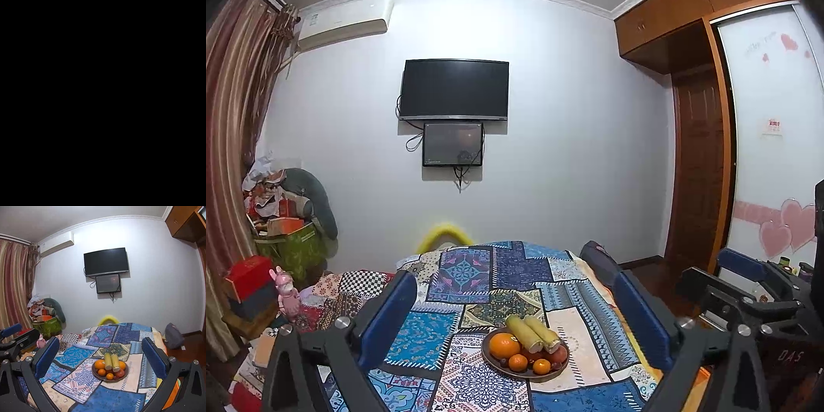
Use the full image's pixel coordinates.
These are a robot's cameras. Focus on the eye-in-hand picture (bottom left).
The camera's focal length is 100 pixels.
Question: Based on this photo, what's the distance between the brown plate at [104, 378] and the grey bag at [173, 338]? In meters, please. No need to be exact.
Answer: 1.5 m

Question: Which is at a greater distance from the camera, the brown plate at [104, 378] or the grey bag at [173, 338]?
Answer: the grey bag

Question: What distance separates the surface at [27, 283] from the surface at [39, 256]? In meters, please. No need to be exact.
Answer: 0.8 m

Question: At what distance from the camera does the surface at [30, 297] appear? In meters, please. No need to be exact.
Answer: 1.8 m

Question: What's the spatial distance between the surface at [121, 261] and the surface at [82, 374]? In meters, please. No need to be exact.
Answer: 1.6 m

